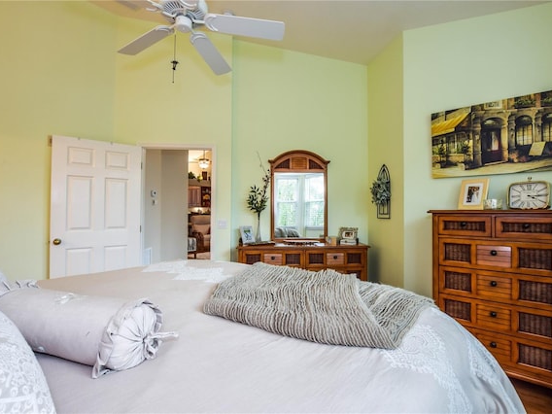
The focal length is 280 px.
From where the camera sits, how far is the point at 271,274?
1.35m

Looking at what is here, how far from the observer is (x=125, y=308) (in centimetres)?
77

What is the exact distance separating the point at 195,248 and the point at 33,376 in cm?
603

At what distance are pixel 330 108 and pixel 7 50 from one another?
3244mm

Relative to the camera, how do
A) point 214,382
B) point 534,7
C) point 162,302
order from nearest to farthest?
1. point 214,382
2. point 162,302
3. point 534,7

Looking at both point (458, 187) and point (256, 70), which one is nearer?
point (458, 187)

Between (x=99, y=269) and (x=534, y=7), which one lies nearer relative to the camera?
(x=534, y=7)

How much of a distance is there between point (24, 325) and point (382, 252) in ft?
10.0

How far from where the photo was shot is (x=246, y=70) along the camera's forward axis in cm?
344

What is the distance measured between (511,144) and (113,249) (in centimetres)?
387

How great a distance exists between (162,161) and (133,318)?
4012 millimetres

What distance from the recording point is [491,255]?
6.39 feet

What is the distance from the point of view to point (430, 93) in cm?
261

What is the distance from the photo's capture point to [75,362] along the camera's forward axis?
753mm

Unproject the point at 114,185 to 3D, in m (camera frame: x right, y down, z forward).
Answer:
(-1.75, -0.24, 3.08)

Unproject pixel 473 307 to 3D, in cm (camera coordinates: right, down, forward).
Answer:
(146, 74, 202)

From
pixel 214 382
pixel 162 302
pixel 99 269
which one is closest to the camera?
pixel 214 382

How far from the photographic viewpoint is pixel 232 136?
3.36m

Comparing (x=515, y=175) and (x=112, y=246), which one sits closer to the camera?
(x=515, y=175)

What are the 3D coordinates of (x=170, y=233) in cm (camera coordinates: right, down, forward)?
(-170, 43, 456)

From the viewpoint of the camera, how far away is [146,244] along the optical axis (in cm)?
393

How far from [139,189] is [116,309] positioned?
107 inches

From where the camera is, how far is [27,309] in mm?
813
